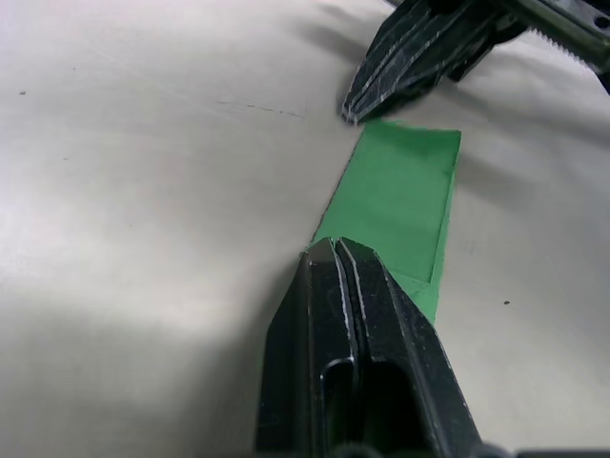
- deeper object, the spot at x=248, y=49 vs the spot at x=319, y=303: the spot at x=248, y=49
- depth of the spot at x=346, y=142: 0.135 meters
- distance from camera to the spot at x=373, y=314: 0.064 meters
